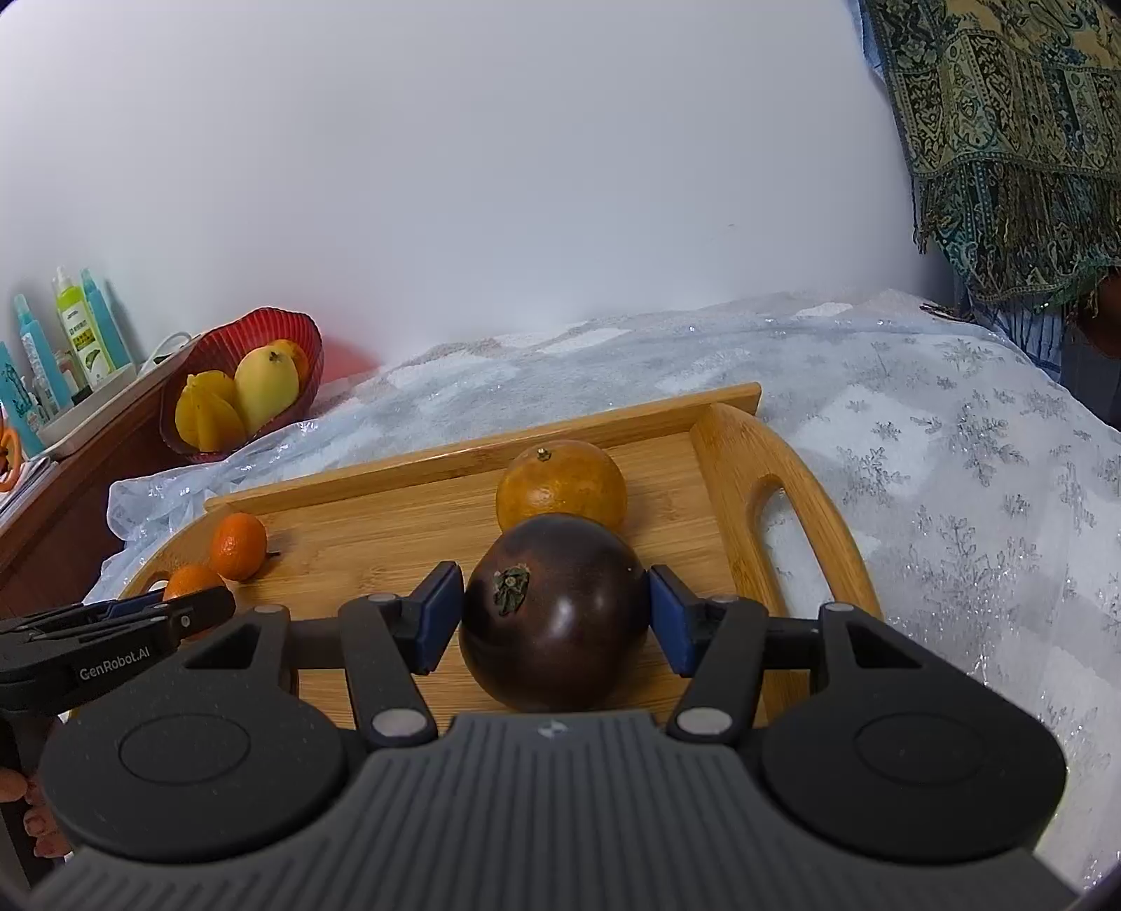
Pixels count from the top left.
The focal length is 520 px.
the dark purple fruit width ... 0.05 m
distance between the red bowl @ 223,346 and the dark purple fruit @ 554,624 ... 0.63 m
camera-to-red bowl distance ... 0.55 m
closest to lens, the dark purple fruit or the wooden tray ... the dark purple fruit
